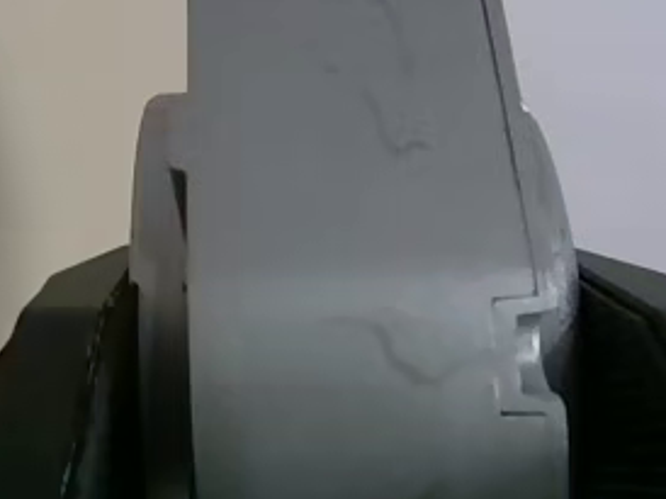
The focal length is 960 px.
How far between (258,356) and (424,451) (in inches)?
0.57

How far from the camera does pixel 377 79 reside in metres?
0.087

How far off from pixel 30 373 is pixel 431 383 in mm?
30

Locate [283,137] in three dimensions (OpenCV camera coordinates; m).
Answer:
(-0.004, -0.010, 0.082)

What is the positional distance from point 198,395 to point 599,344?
35 mm

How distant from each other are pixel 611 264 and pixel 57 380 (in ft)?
0.170

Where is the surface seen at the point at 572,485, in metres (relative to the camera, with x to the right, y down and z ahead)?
(0.021, 0.021, 0.090)

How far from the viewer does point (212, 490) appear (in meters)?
0.073

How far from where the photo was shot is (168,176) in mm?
85

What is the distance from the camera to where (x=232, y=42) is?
88 millimetres

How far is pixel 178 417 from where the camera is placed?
81mm

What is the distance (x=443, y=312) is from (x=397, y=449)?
0.011 meters

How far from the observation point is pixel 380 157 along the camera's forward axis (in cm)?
8.2

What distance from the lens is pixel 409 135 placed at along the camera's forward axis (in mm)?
83

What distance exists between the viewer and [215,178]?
3.11 inches

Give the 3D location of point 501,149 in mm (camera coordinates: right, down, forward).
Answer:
(14, -9, 84)

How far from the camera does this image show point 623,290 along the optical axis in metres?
0.083
